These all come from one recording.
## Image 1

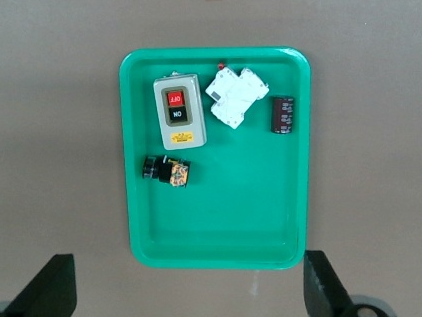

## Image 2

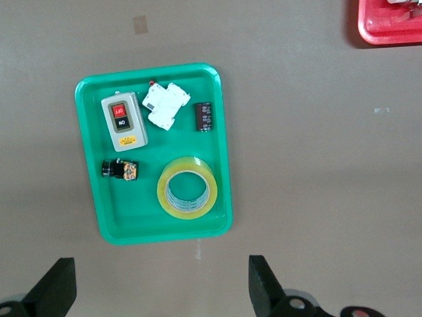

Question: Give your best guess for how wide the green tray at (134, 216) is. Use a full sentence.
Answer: The green tray at (134, 216) is approximately 10.4 inches in width.

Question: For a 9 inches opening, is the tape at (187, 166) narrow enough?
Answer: yes

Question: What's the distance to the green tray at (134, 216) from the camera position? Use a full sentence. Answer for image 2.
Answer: The z-distance from the camera to the green tray at (134, 216) is 23.8 inches.

